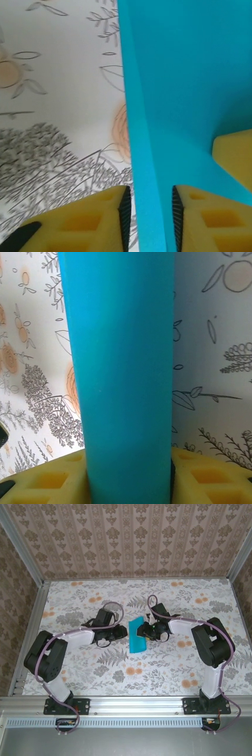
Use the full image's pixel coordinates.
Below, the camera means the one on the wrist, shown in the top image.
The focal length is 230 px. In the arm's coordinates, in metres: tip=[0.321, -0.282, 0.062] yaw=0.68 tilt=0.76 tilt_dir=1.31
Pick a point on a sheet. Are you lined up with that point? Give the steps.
Sheet: pixel (191, 74)
Where the gripper would land if it went straight down: (102, 170)
Error right in the picture ≈ 0.052 m
Error up in the picture ≈ 0.055 m
Picture right, in the arm's axes = (cos(yaw), sin(yaw)) = (cos(0.68), sin(0.68)) = (0.778, 0.629)
Picture up, in the arm's axes = (-sin(yaw), cos(yaw)) = (-0.629, 0.778)
Move = error right × picture right + error up × picture up = 0.052 × (0.778, 0.629) + 0.055 × (-0.629, 0.778) = (0.006, 0.075) m
New position = tip + move = (0.321, -0.282) + (0.006, 0.075) = (0.327, -0.207) m
Length of the move = √(0.006² + 0.075²) = 0.075 m
Lined up (within 0.02 m)? 0.075 ≥ 0.02, so no
